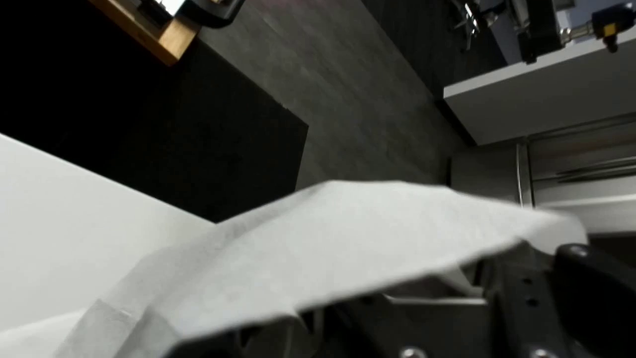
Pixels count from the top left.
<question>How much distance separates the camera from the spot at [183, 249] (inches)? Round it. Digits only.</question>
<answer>16</answer>
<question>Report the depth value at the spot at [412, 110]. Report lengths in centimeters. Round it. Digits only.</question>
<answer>302</answer>
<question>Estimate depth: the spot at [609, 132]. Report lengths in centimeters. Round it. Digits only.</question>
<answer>284</answer>
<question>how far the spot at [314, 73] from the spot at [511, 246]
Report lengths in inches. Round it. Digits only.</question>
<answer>81</answer>
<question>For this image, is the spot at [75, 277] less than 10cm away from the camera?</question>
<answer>no</answer>
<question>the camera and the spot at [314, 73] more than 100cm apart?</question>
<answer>yes</answer>
